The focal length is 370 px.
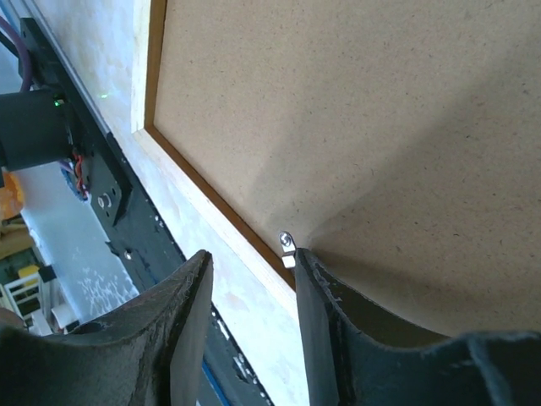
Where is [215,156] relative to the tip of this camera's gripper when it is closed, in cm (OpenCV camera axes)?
(-2.2, -4.5, 4.1)

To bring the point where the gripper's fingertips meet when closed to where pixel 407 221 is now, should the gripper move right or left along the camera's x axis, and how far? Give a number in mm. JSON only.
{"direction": "right", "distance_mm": 50}

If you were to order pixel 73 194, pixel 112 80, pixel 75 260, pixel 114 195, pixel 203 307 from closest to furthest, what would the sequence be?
pixel 203 307, pixel 112 80, pixel 114 195, pixel 73 194, pixel 75 260

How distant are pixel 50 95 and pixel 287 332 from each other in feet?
0.903

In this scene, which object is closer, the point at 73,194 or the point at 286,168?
the point at 286,168

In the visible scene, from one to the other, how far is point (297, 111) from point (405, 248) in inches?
2.43

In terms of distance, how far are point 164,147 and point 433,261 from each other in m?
0.163

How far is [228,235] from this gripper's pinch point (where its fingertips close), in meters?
0.052

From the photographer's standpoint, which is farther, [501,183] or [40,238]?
[40,238]

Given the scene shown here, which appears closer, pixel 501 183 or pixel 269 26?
pixel 501 183

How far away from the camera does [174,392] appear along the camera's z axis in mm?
78

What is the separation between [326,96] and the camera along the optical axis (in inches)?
4.91

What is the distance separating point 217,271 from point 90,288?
1.152 ft

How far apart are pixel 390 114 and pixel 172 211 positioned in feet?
0.603

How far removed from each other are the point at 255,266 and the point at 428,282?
9.3 centimetres

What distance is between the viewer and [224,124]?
17.3 cm

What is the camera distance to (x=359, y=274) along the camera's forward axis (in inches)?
5.41

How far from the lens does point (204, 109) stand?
0.182 m

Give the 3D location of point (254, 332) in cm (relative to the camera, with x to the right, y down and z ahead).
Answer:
(-1.0, 8.2, 22.9)

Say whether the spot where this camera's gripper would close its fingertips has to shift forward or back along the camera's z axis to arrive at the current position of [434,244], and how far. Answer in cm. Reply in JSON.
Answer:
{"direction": "back", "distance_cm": 3.8}

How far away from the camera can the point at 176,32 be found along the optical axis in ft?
0.585

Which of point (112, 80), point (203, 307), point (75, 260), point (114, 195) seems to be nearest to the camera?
point (203, 307)

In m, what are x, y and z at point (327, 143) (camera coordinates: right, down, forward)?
(0.020, -0.021, 0.130)

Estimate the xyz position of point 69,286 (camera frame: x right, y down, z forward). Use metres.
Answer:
(-0.342, 0.142, 0.610)

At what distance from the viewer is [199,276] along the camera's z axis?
0.362ft

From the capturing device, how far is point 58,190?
1.503ft

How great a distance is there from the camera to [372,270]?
132 mm
